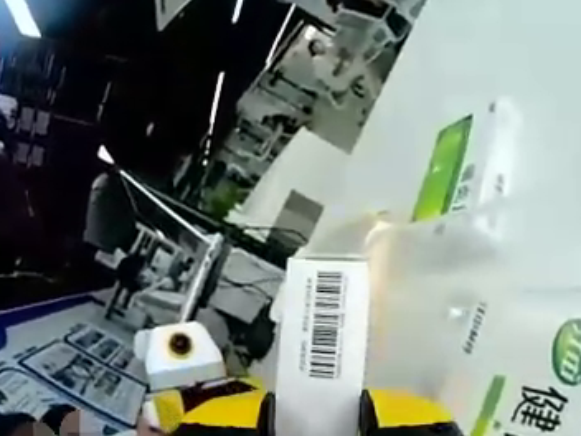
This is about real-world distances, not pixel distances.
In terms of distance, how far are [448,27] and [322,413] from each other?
637 mm

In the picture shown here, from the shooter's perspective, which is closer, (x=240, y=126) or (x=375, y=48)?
(x=375, y=48)

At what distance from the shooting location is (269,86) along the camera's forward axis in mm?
4802

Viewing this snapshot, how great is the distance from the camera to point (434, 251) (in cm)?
23.5

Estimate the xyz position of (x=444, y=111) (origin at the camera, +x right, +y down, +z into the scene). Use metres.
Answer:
(0.176, -0.125, 0.363)

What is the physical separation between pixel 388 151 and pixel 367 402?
1.390ft

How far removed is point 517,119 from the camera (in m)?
0.22

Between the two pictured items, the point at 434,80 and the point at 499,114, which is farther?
the point at 434,80

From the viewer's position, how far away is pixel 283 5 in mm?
4184

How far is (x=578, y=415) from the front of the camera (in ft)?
0.18

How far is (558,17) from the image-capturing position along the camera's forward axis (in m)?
0.21

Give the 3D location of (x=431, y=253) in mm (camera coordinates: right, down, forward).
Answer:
(103, 25, 240)

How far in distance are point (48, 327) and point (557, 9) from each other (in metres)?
3.67

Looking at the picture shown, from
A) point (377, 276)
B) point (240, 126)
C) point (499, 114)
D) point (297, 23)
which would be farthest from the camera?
point (240, 126)

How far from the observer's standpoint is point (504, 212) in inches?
7.72

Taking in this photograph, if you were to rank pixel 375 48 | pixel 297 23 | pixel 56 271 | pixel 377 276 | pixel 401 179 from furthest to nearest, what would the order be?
pixel 297 23, pixel 56 271, pixel 375 48, pixel 401 179, pixel 377 276

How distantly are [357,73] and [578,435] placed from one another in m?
3.83

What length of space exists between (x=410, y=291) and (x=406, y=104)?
0.35m

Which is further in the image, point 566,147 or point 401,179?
point 401,179

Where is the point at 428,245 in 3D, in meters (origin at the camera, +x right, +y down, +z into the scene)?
(0.097, 0.019, 0.233)

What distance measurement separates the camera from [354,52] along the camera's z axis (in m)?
3.24

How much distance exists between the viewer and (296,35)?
4.46 metres

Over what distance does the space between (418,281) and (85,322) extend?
13.426ft
